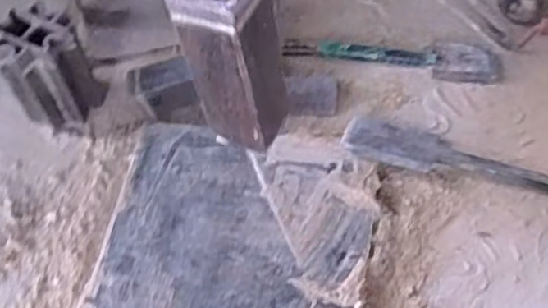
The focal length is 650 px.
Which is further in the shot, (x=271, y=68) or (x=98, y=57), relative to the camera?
(x=98, y=57)

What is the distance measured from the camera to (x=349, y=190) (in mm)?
645

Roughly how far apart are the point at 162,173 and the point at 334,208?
0.180 m

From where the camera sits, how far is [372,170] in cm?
65.2

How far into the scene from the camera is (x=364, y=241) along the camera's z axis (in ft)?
2.032

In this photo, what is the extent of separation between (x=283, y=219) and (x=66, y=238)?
21.4cm

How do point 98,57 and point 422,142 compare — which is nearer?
point 422,142

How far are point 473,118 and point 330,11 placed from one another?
227 millimetres

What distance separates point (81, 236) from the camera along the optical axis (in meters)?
0.643

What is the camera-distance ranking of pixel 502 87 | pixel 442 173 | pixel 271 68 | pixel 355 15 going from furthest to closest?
pixel 355 15
pixel 502 87
pixel 442 173
pixel 271 68

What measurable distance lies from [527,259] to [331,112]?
0.848ft

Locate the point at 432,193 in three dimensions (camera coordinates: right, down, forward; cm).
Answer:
(16.2, 4.0, 65.7)

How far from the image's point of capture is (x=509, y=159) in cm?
67.7

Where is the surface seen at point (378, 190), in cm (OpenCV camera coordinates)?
(10.5, 3.7, 65.1)

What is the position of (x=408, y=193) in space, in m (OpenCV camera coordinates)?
(0.138, 0.040, 0.659)

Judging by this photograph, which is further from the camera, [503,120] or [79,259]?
[503,120]

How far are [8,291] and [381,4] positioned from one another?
543 mm

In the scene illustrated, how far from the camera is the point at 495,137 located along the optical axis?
0.696 m

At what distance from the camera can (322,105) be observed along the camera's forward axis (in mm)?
723

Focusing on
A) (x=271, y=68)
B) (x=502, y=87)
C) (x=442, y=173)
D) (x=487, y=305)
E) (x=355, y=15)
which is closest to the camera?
(x=271, y=68)

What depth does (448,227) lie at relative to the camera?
0.635 meters

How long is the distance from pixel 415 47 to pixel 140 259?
1.336 feet

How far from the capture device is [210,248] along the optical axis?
2.038ft
